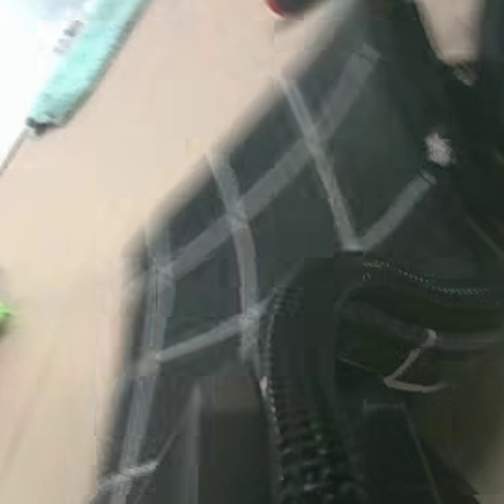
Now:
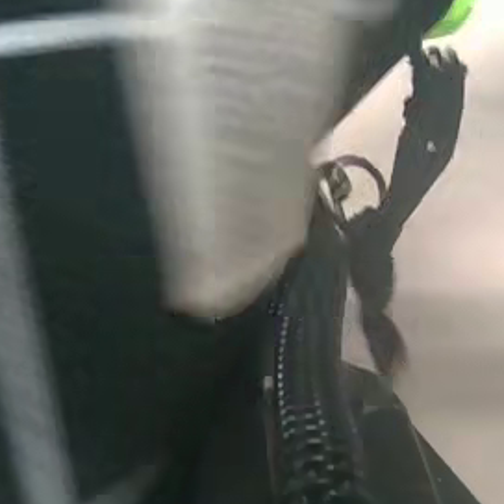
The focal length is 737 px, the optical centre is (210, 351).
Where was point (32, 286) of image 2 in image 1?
moved
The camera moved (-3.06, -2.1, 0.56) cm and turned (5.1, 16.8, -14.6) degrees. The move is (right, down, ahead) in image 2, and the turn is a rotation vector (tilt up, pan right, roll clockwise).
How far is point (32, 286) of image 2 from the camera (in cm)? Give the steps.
Same point in image 1: it moved, so can't triangulate
Estimated depth ≈ 6.3 cm
